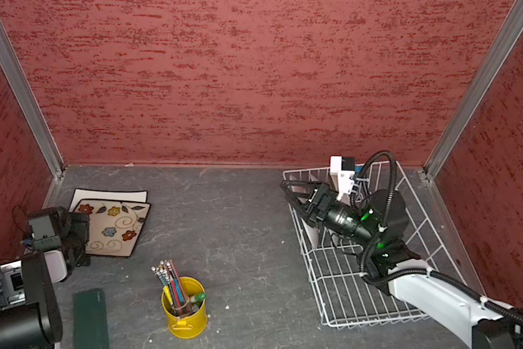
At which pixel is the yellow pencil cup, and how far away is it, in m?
(186, 315), 0.811 m
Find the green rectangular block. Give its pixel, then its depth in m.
(89, 319), 0.905 m
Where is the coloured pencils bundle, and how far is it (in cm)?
(173, 289), 81.9 cm
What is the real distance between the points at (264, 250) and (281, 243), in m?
0.055
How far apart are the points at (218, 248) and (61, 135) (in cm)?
60.3
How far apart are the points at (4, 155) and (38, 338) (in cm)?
65.3
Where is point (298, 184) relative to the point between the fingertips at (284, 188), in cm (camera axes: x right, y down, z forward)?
1.8, -0.5, -5.5
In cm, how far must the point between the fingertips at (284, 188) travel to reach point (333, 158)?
11.2
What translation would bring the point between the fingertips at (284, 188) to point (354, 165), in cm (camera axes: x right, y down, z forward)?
13.3, -4.2, -2.6
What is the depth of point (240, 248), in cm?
105.8
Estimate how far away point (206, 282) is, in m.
0.992
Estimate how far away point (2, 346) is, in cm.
49.3
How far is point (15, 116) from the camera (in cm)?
105.5
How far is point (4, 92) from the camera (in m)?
1.001
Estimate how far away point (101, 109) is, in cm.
111.4
